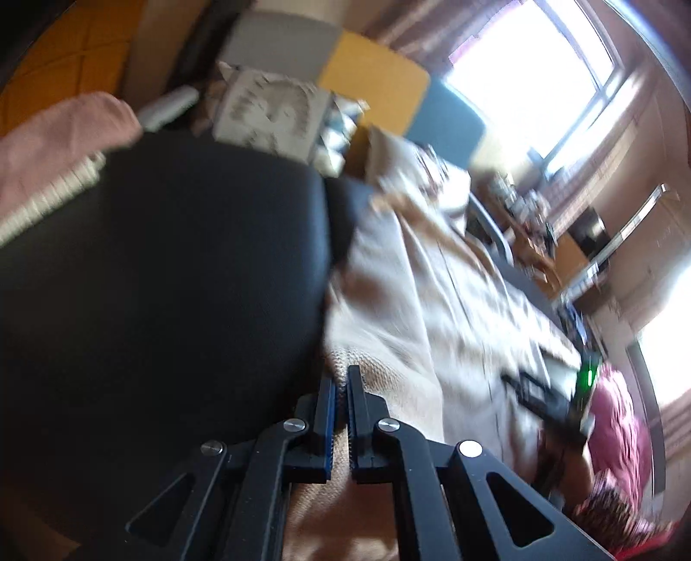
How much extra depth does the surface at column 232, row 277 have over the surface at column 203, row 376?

~5.2 cm.

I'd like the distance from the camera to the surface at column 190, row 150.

~29.1 cm.

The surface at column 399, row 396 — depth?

~13.4 cm.

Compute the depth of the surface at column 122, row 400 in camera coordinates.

~11.3 cm.

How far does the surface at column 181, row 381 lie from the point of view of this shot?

~13.9 cm.

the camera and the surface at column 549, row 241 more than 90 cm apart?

Yep.

